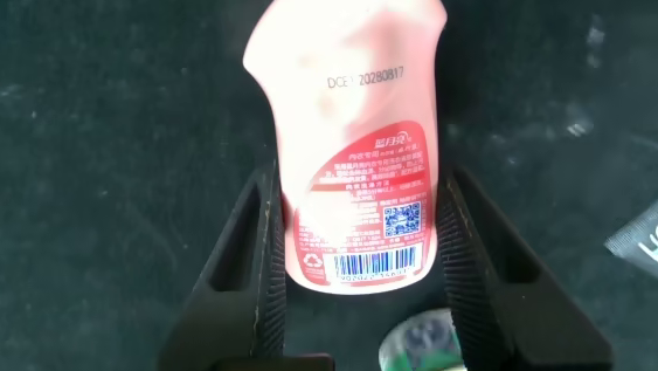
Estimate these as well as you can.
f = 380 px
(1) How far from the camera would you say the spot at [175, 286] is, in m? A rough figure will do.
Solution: 0.16
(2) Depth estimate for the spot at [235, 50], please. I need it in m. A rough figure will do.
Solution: 0.12
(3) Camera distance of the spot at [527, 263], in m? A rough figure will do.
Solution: 0.08
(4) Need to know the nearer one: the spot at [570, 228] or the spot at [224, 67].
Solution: spot at [224, 67]
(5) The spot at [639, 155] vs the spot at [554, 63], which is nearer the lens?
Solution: spot at [554, 63]
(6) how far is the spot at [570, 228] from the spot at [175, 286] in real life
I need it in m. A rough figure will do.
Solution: 0.18
